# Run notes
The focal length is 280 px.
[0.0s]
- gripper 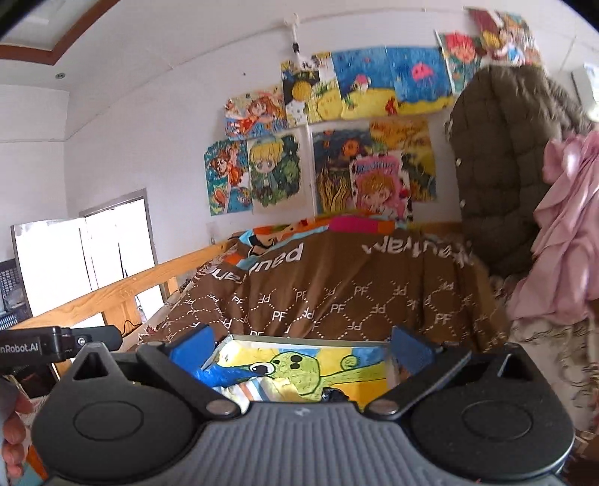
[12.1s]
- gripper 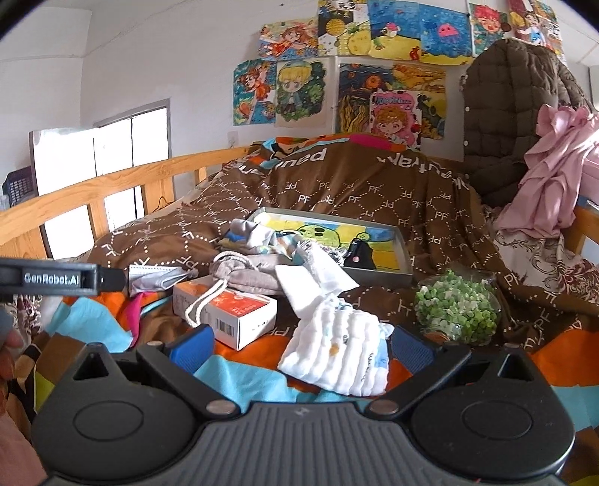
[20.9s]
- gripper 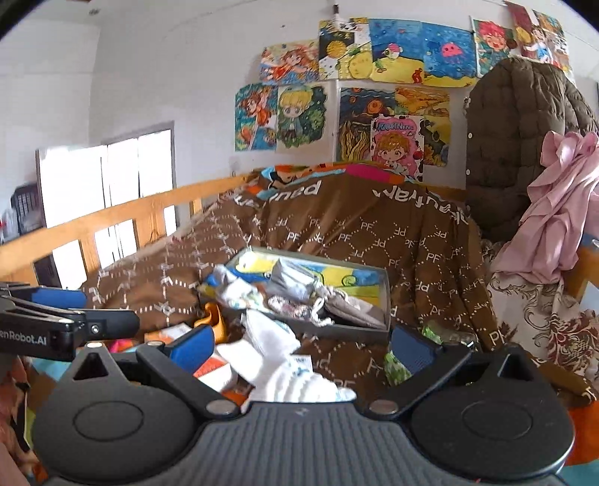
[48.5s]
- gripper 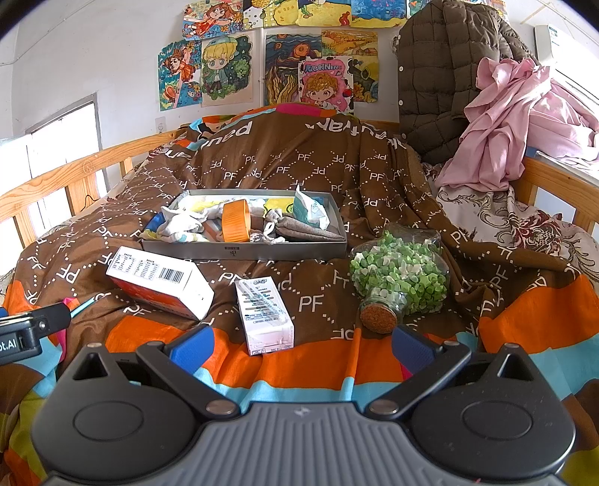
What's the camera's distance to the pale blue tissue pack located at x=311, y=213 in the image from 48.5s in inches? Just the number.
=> 18.2
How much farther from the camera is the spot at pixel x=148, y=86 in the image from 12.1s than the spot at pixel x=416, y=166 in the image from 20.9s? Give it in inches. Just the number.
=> 9.6
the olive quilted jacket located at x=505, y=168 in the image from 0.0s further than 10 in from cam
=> Yes.
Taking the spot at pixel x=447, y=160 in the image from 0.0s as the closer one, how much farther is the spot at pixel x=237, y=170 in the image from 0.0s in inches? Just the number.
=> 10.4
